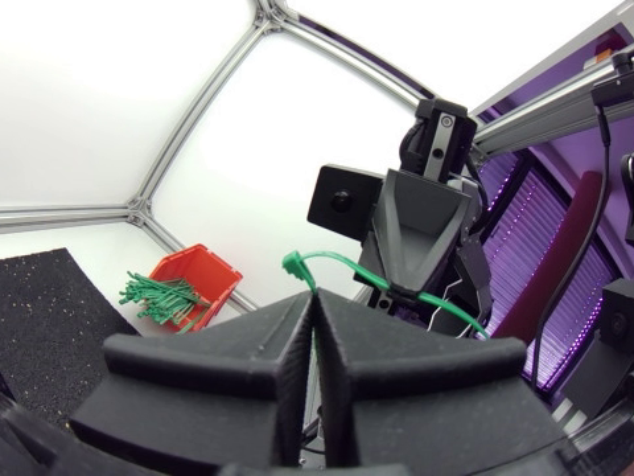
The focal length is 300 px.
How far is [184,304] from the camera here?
58.4 centimetres

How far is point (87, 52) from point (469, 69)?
2.507 feet

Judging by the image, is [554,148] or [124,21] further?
[554,148]

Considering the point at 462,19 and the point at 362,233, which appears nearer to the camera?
the point at 362,233

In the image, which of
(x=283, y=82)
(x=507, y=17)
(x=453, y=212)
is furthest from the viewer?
(x=283, y=82)

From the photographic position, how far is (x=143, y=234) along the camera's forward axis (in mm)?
799

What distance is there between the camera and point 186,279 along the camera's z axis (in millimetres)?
726

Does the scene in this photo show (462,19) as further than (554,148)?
No

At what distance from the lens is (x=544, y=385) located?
2.457m

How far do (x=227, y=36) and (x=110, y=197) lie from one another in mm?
576

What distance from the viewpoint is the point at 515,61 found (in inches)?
14.62

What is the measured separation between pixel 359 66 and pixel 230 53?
1.279 ft

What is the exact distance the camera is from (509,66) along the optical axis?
1.306 feet

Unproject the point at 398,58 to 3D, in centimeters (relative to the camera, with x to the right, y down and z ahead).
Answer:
(20.4, -44.0, 62.8)

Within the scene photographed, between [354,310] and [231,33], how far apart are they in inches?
35.50

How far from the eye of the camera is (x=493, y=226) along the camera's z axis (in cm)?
230.3

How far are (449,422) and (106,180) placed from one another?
86.2 cm

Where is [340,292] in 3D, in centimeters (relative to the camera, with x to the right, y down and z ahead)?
(6.5, 15.4, 83.2)

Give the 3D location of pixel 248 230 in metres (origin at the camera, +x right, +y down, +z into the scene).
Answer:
(-0.192, -0.019, 0.830)

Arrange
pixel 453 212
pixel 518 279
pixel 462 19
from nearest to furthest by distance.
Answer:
pixel 453 212, pixel 462 19, pixel 518 279

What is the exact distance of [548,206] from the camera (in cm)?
231.6

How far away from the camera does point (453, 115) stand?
148mm

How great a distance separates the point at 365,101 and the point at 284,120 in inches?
9.13
